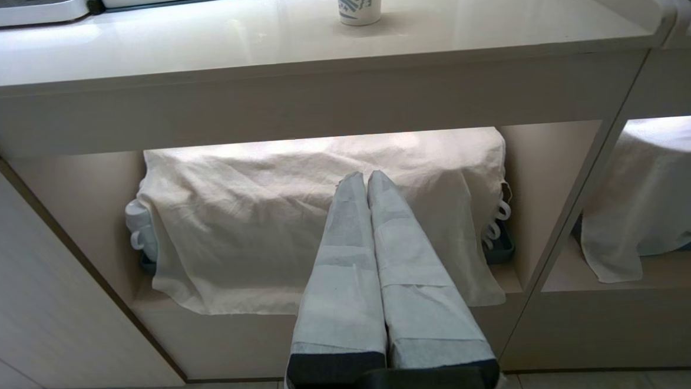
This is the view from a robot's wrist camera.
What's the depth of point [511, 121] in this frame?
It's 488 millimeters away.

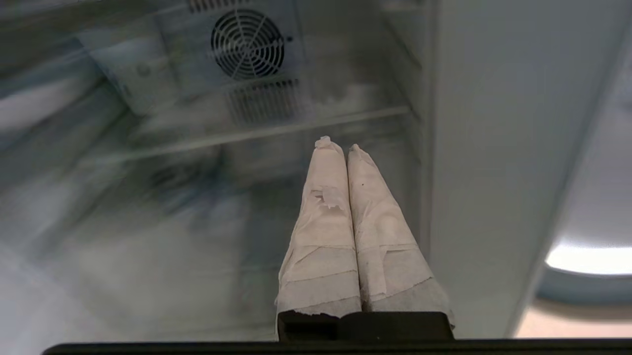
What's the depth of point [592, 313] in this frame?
It's 293 millimeters away.

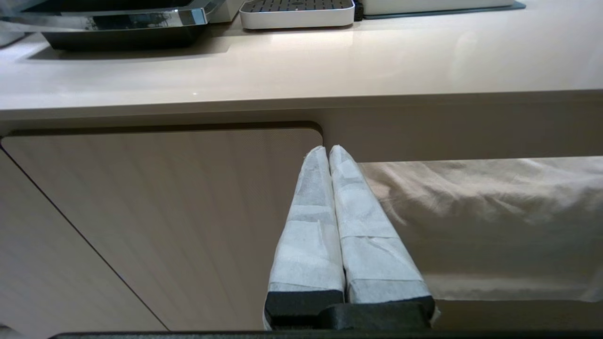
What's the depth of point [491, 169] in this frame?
It's 672 millimeters away.

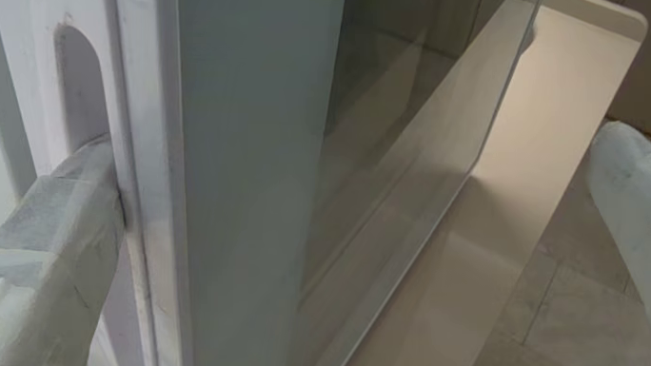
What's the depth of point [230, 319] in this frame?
It's 163 millimeters away.

